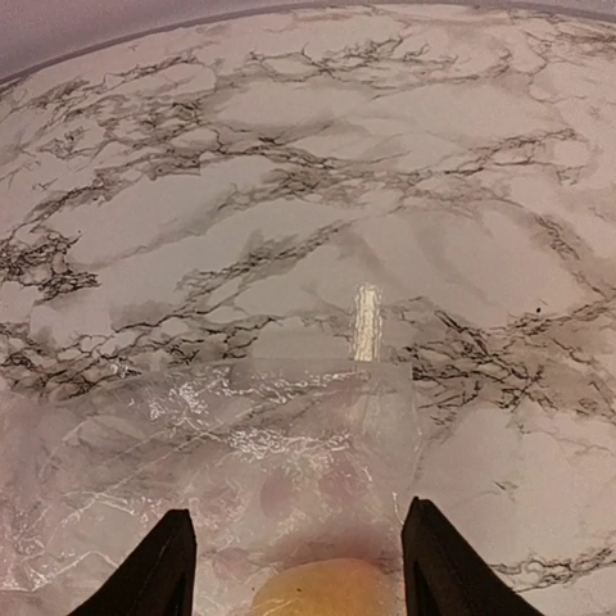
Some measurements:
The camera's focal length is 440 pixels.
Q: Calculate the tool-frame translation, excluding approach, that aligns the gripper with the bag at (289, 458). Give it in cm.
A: Move 0.2 cm left and 11.1 cm down.
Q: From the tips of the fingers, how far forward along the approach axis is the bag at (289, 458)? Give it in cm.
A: Roughly 12.8 cm ahead of the tips.
